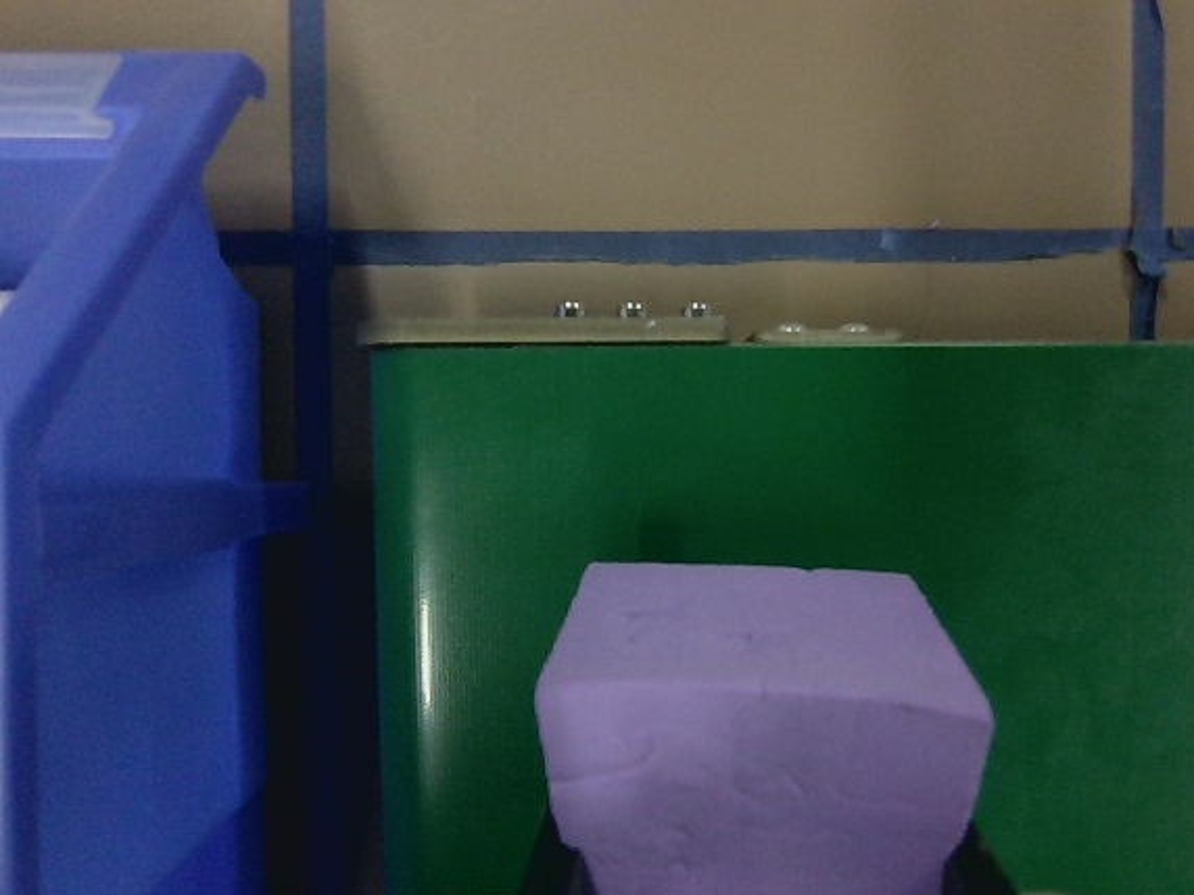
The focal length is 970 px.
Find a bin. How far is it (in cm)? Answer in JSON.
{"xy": [136, 505], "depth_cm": 18.1}
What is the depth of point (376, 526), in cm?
21.4
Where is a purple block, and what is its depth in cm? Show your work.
Pixel: (767, 735)
Opposite edges: (550, 782), (977, 782)
Span in pixels = 977 − 550 = 427 px
True span ≈ 5.7 cm
Depth = focal length × true span / span in pixels = 970 × 5.7 / 427 = 12.9 cm
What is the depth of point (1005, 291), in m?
0.281
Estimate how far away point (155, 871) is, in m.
0.198
